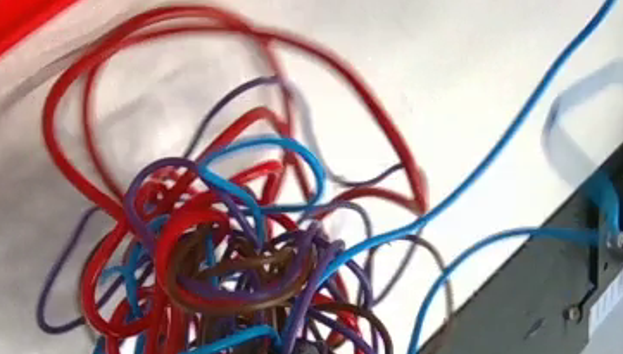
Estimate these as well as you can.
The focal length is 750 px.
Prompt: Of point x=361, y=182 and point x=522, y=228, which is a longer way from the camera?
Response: point x=522, y=228

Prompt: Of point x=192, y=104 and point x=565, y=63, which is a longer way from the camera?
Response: point x=565, y=63

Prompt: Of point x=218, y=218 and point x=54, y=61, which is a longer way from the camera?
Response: point x=54, y=61

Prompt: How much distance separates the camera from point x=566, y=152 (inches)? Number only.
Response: 16.3

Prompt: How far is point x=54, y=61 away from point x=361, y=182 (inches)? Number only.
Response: 5.2

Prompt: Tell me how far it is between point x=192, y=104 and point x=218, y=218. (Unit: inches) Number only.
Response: 2.7

